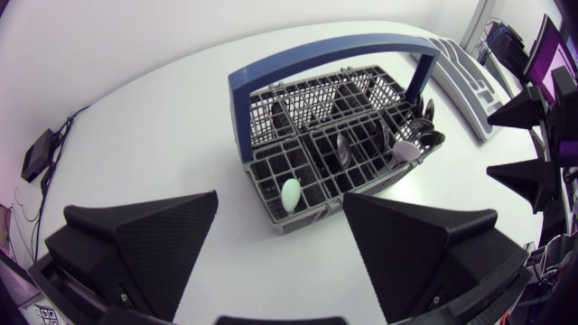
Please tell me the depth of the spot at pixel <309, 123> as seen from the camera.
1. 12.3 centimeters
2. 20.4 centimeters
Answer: 2. 20.4 centimeters
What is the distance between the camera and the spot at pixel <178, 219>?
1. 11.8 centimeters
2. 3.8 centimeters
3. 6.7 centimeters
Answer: 3. 6.7 centimeters
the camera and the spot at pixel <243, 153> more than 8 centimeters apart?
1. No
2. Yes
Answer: 2. Yes
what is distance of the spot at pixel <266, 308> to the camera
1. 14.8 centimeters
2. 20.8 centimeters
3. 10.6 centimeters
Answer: 2. 20.8 centimeters
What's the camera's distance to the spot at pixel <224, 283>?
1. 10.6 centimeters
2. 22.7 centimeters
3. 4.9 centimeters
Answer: 2. 22.7 centimeters
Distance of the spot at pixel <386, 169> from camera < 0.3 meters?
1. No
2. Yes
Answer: 2. Yes
